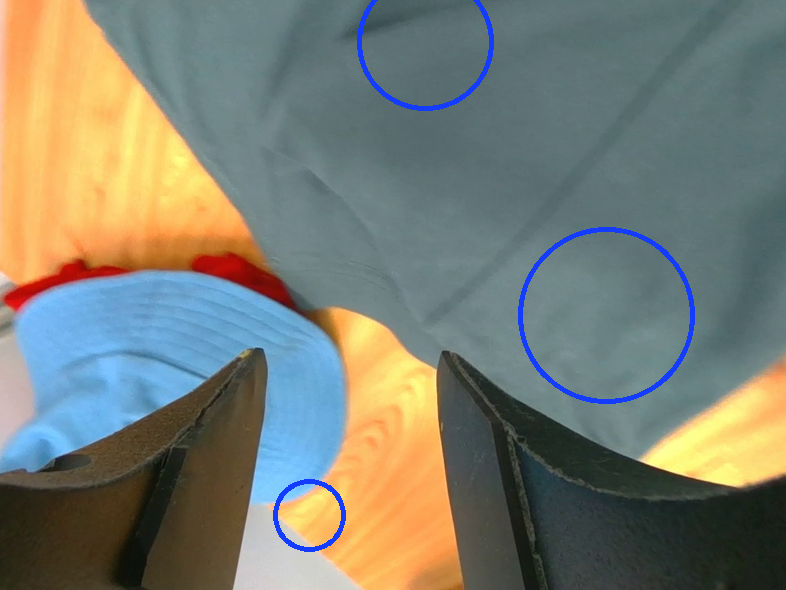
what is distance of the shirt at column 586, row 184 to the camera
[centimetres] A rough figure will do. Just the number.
21
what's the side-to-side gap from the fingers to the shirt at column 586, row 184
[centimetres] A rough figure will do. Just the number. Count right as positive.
+9
